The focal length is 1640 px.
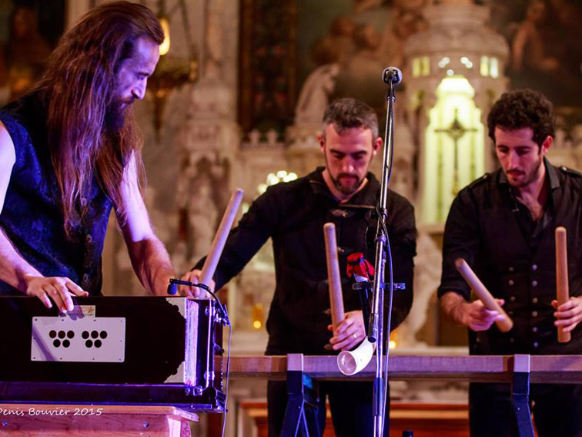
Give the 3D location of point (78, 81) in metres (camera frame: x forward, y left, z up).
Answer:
(4.61, 0.60, 0.39)

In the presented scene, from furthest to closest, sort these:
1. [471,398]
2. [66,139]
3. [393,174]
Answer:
[393,174] → [471,398] → [66,139]

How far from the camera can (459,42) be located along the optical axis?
10.7m

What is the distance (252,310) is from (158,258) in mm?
6107

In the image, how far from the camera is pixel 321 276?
612 cm

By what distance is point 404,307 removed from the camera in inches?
233

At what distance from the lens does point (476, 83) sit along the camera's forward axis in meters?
10.5

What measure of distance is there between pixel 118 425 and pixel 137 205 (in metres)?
1.16

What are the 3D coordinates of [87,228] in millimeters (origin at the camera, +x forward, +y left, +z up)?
(4625, 575, -28)

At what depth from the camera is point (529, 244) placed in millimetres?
5994

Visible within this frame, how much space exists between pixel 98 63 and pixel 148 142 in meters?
6.91

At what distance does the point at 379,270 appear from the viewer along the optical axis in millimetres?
4122

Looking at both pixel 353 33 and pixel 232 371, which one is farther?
pixel 353 33

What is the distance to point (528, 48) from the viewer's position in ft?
36.2

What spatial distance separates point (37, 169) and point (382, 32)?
705cm

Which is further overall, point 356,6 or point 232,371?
point 356,6

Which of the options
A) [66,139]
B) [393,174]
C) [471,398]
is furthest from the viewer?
[393,174]

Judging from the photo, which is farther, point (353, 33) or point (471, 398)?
point (353, 33)

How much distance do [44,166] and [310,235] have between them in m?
1.81

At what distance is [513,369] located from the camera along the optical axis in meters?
4.80

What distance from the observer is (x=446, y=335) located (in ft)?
35.2

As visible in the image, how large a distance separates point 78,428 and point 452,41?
7.12 metres

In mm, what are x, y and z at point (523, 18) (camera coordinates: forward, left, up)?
(11124, -1585, 1357)
